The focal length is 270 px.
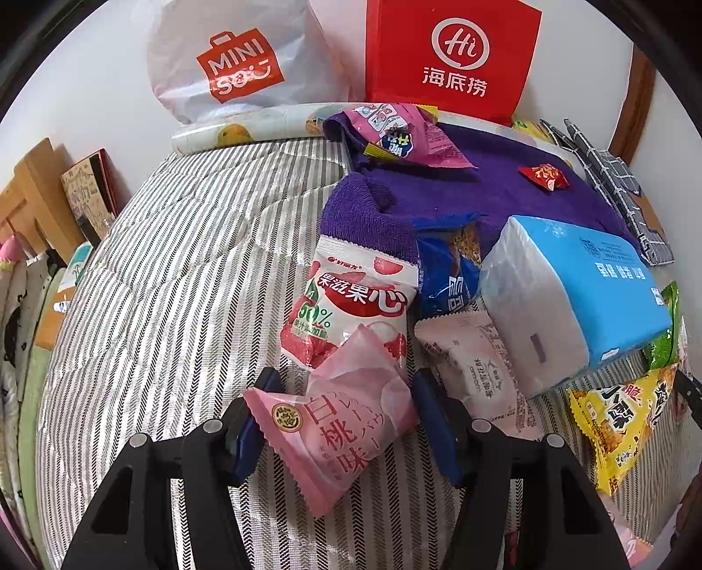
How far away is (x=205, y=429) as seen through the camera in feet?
0.227

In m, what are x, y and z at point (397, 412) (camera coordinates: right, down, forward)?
(0.019, 0.040, 0.094)

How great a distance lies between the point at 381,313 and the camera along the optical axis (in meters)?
0.121

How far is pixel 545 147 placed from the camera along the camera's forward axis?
0.893 ft

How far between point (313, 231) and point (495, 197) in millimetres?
177

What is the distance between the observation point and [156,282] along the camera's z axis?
0.502ft

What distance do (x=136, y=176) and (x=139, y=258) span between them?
0.480 meters

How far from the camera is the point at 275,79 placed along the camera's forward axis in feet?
0.731

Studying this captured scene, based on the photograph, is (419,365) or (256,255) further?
(256,255)

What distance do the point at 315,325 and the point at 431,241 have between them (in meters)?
0.064

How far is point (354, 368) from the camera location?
0.102 meters

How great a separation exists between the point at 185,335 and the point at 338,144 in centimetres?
25.6

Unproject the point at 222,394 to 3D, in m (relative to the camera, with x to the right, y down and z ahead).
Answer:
(-0.060, 0.043, 0.115)

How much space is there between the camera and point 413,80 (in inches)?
10.20

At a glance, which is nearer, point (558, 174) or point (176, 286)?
point (176, 286)

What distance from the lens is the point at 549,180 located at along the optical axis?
9.13 inches
